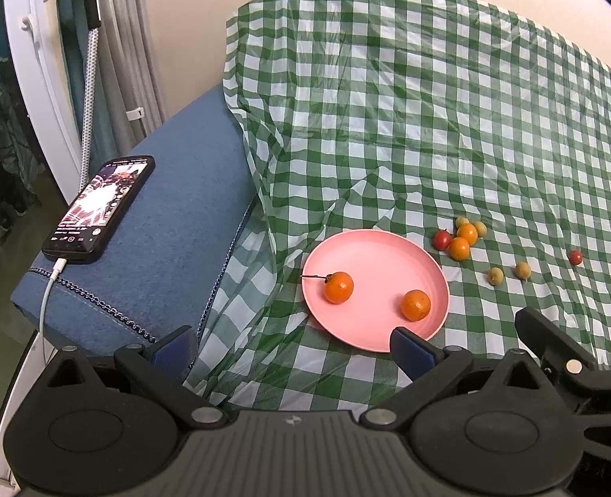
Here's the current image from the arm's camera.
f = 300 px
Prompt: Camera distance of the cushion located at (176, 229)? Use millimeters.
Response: Roughly 280 millimetres

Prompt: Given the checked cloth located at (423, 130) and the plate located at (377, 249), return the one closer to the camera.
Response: The plate

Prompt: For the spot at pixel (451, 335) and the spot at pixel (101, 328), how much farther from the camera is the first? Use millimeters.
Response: Roughly 157 millimetres

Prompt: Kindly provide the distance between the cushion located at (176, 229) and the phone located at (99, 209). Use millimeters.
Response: Roughly 84 millimetres

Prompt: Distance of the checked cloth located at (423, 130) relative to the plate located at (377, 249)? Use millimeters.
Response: Roughly 325 millimetres

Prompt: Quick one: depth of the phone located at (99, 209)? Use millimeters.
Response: Roughly 237 millimetres

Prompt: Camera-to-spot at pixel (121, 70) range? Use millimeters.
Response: Roughly 546 millimetres

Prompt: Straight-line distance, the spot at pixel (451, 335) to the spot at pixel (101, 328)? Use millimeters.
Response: Roughly 387 millimetres

